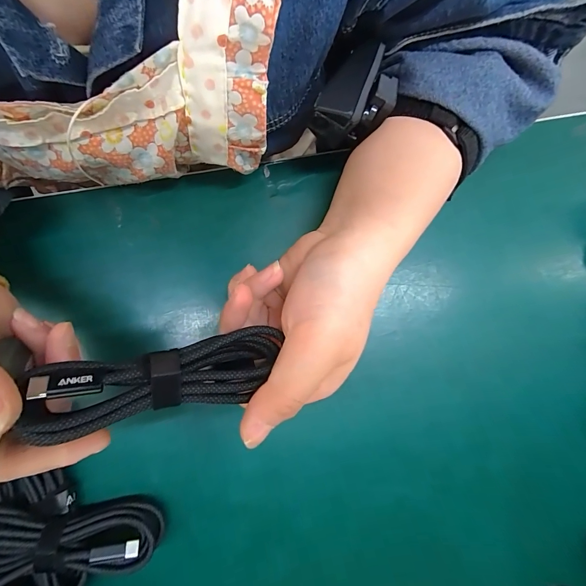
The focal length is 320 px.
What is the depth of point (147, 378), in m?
0.13
